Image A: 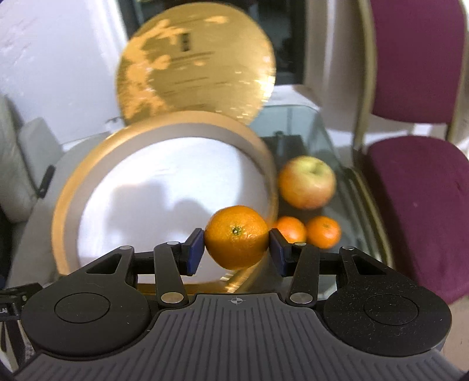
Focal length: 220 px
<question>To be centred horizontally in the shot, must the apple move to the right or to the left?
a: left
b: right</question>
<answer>a</answer>
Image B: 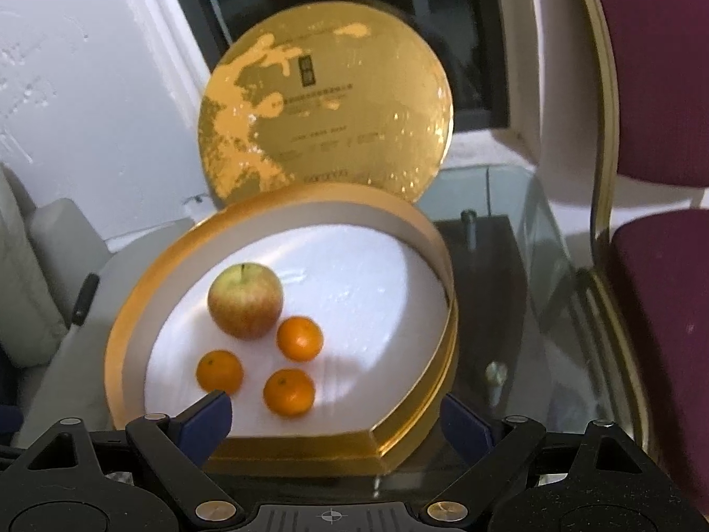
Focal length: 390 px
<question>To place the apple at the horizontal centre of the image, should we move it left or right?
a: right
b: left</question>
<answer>a</answer>
